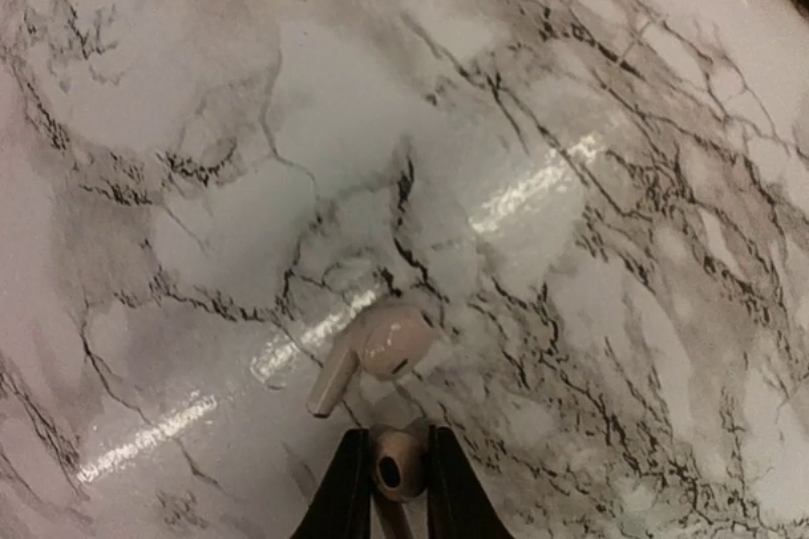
Operator: In the picture from the camera on the wrist, what's the up/down difference between the pale glossy earbud at pixel column 387, row 339 and the gripper's direction line? I need it in mm. Tell me briefly.
Robot: Should be 30 millimeters up.
Operator: Measure the sideways offset of the pale glossy earbud at pixel column 387, row 339 from the jaws. I need it in mm. Tell me briefly.
Robot: For the pale glossy earbud at pixel column 387, row 339: 3 millimeters to the left.
